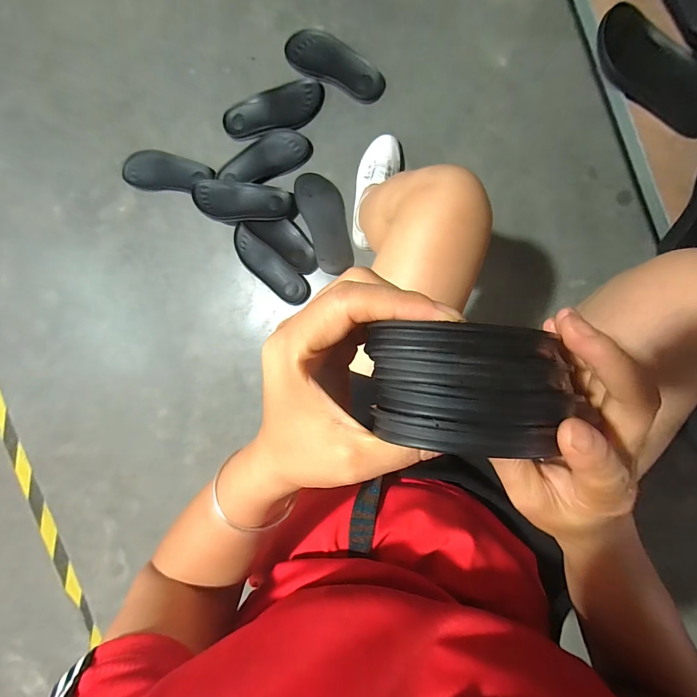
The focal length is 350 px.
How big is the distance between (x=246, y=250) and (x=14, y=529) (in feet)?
3.395

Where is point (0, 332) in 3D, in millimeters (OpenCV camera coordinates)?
(-911, -43, 921)

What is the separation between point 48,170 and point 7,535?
1.000 m

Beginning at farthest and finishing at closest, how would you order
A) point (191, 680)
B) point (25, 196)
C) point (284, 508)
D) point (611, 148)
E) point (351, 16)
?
point (25, 196) > point (351, 16) > point (611, 148) > point (284, 508) > point (191, 680)

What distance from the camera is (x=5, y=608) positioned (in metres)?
1.001

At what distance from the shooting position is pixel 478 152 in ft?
2.424

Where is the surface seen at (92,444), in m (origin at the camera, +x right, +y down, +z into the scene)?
(-0.668, 0.252, 0.920)

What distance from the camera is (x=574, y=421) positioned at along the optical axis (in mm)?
131

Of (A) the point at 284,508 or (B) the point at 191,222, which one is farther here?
(B) the point at 191,222

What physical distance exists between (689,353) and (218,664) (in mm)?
435

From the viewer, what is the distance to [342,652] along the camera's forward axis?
0.202m

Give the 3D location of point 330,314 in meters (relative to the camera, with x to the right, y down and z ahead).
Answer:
(-0.007, -0.014, 0.142)

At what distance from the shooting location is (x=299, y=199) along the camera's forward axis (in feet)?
2.647

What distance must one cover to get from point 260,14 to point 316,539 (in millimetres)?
1077

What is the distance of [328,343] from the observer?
0.489ft

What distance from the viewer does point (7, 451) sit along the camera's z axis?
94.6cm

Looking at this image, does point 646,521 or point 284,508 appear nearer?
point 284,508

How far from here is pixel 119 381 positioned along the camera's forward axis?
0.901m

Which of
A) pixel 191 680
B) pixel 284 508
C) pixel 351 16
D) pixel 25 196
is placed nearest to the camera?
pixel 191 680

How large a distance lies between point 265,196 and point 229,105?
0.221 meters

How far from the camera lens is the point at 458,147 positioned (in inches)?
29.53

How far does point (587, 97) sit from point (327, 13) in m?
0.596
